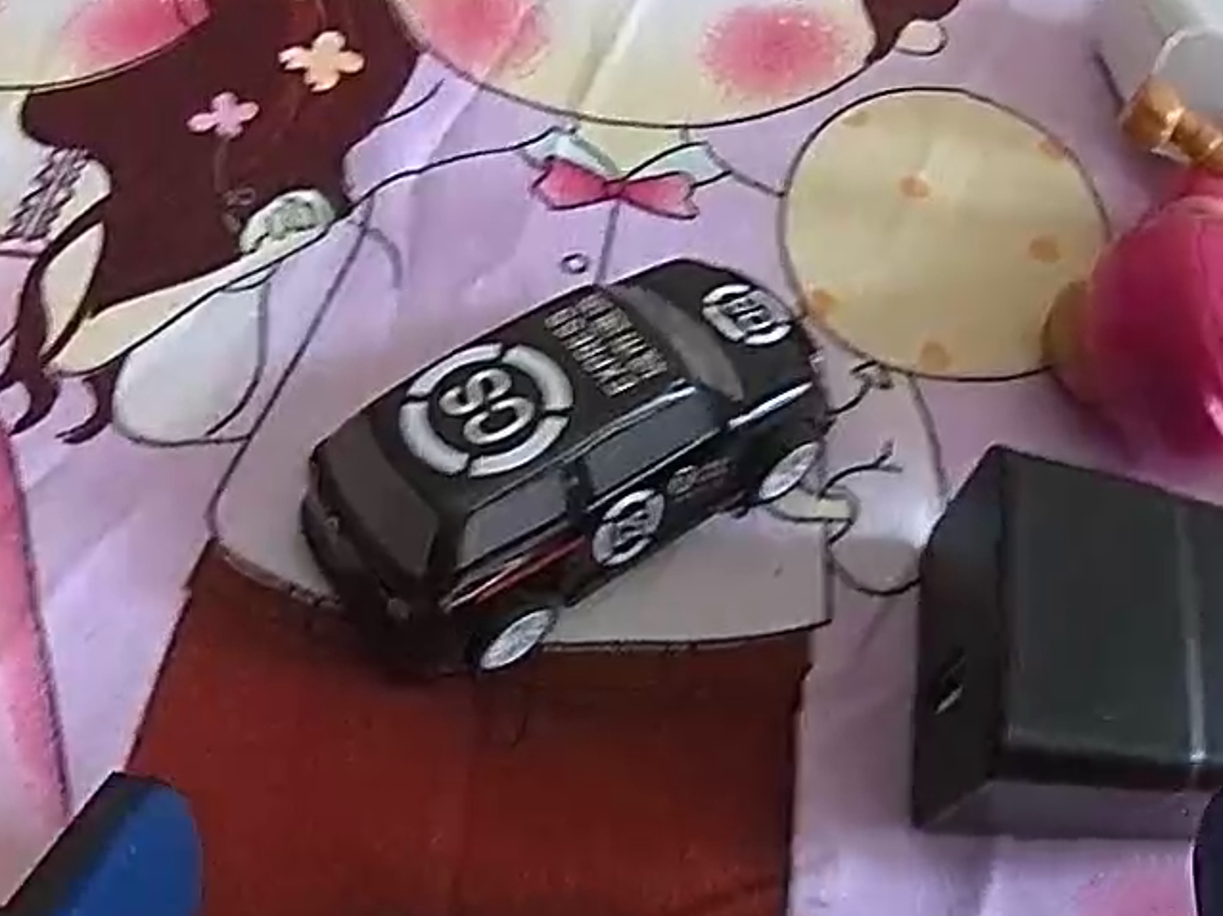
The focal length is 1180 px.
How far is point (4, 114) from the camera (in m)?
0.179
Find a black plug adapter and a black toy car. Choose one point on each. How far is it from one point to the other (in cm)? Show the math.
Black plug adapter: at (1128, 642), depth ~ 12.7 cm
Black toy car: at (562, 460), depth ~ 13.3 cm
Offset in the image plane ~ 6.8 cm
Depth offset = 13.3 - 12.7 = 0.6 cm
Total distance = sqrt(offset in the image plane**2 + depth offset**2) = sqrt(6.8**2 + 0.6**2) = 6.8 cm
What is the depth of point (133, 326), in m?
0.162
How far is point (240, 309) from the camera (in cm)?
16.7
